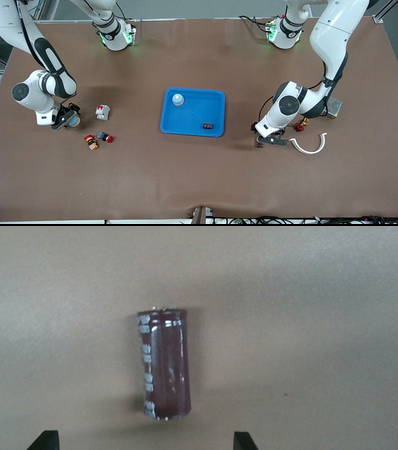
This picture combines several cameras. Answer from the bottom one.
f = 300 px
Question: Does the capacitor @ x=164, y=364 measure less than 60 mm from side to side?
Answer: yep

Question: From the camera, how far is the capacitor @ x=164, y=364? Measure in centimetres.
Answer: 16.2

